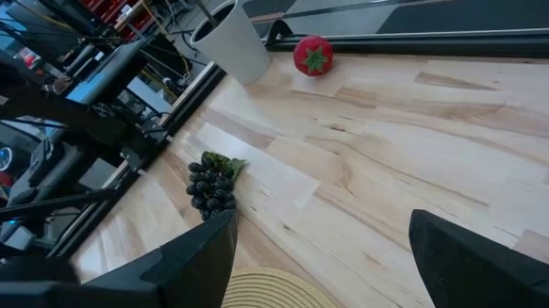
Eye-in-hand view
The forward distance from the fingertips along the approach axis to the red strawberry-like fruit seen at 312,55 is 44.0 cm.
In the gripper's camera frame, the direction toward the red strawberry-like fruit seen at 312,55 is up.
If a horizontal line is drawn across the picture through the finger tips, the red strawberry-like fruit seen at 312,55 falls above it.
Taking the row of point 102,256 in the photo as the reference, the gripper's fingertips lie above it.
